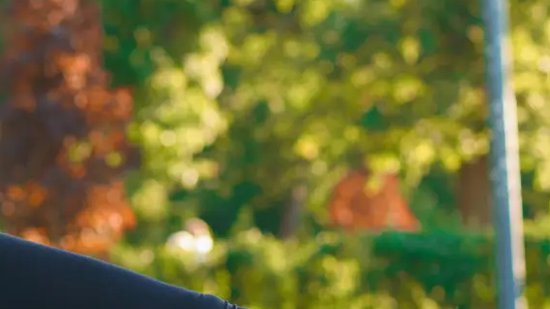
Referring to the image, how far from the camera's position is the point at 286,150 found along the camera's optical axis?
23.0 m

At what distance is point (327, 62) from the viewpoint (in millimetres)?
17701

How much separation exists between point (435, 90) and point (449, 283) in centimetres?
366

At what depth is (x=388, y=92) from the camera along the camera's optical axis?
17716 mm

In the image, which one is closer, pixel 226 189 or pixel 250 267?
pixel 250 267

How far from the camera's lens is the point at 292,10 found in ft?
71.8

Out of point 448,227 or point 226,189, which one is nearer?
point 448,227

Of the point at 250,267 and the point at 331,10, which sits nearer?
the point at 250,267

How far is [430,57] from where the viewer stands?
17.0 m

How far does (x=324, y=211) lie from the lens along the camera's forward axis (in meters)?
34.6

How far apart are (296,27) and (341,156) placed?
128 inches

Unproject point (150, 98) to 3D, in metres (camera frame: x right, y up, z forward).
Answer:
(-1.97, 0.88, 20.86)

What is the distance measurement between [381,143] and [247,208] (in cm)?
1737

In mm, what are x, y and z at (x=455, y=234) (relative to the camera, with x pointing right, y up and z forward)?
(1868, -829, 14058)

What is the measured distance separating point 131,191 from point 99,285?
1801 centimetres

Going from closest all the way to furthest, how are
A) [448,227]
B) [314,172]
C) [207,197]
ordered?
[448,227] < [314,172] < [207,197]

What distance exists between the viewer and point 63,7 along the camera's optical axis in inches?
611

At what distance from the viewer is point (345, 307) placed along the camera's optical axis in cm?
1435

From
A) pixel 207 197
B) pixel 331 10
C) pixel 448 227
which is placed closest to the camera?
pixel 448 227

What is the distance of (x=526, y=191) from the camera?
116 ft

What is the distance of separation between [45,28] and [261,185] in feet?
51.6

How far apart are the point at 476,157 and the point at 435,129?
107 centimetres

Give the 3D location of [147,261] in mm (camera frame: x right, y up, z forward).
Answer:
(-1412, -1187, 14690)
